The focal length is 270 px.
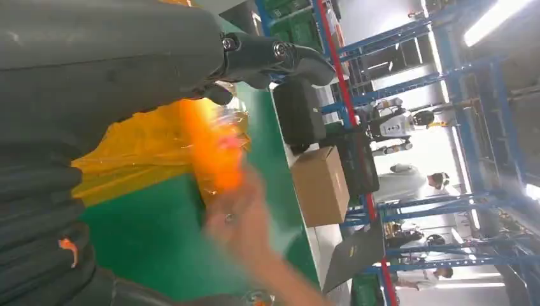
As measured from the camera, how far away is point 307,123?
2.796 feet

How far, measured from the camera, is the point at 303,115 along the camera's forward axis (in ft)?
2.792

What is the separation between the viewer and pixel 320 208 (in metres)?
0.823

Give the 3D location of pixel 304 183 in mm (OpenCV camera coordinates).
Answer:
(95, 88, 830)

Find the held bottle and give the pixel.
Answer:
(217, 150)

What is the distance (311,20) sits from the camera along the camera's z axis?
2.358 metres

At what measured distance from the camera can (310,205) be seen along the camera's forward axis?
0.830m

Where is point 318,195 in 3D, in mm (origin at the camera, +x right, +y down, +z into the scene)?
(135, 123, 820)

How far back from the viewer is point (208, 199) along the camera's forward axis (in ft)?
1.373

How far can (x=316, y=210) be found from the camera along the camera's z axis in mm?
826

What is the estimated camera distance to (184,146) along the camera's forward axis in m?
0.402
